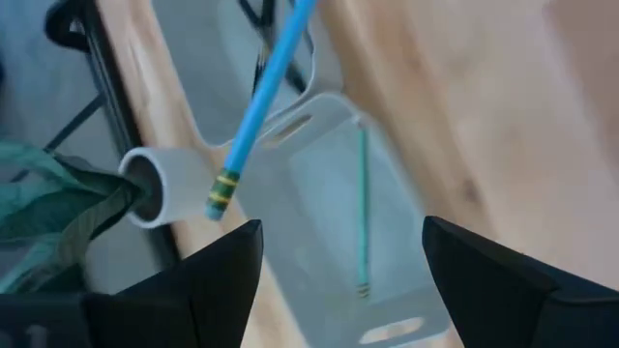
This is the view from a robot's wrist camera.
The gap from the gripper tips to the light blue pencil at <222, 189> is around 0.045 meters.
